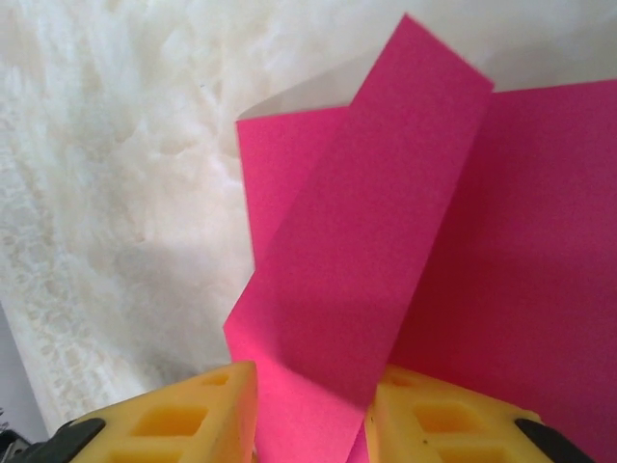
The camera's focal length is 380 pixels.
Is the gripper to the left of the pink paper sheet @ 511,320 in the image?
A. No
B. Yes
B. Yes
